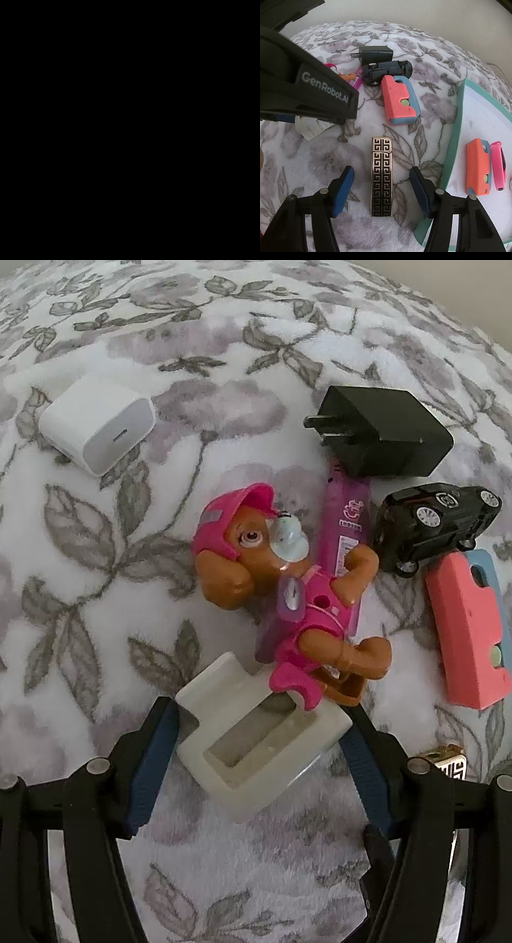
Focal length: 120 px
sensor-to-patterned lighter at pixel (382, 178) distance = 9.9 centimeters
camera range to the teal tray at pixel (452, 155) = 10.4 centimeters
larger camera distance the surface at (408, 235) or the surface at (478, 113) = the surface at (478, 113)
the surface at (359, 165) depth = 11.8 centimeters
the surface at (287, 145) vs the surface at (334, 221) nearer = the surface at (334, 221)
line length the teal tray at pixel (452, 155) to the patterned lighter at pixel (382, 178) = 7.3 centimeters
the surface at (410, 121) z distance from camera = 13.3 centimeters
